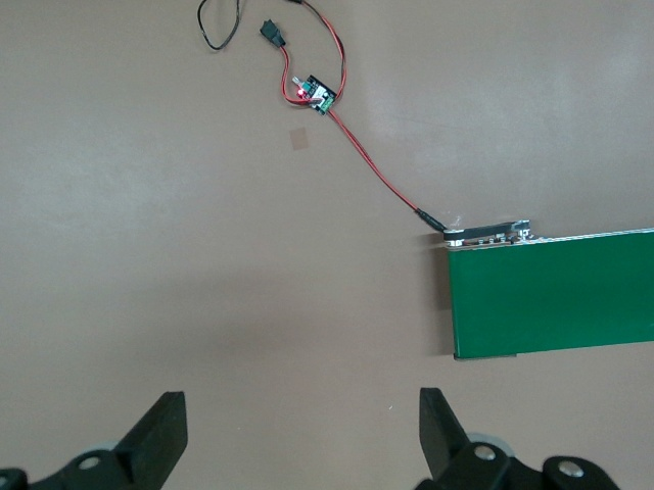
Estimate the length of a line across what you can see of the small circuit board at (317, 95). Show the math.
True size ≈ 6.5 cm
Endpoints: (295, 77), (330, 105)
Apparent size = √((330 - 295)² + (105 - 77)²) = 45 px
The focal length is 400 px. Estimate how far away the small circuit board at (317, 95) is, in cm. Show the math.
Distance = focal length · true size / apparent size = 400 · 6.5 / 45 = 57.8 cm
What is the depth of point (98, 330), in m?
0.632
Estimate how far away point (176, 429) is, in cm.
14.1
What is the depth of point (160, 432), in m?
0.127
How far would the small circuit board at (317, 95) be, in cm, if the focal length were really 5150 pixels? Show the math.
Distance = focal length · true size / apparent size = 5150 · 6.5 / 45 = 743.9 cm
